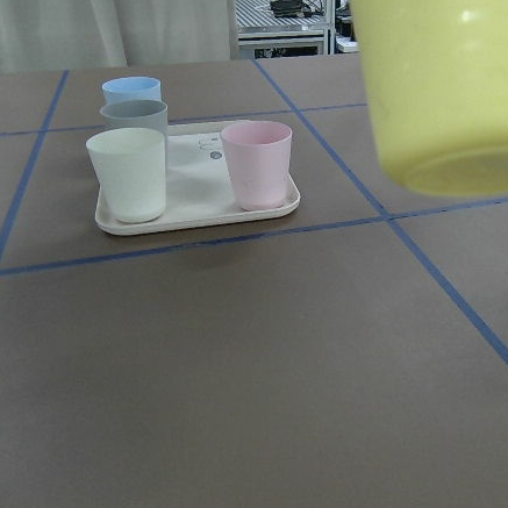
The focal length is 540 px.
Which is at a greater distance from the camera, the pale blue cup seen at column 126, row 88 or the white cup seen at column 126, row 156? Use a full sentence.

Between the pale blue cup seen at column 126, row 88 and the white cup seen at column 126, row 156, the more distant from the lens is the pale blue cup.

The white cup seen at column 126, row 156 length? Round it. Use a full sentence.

The overall length of the white cup seen at column 126, row 156 works out to 0.10 m.

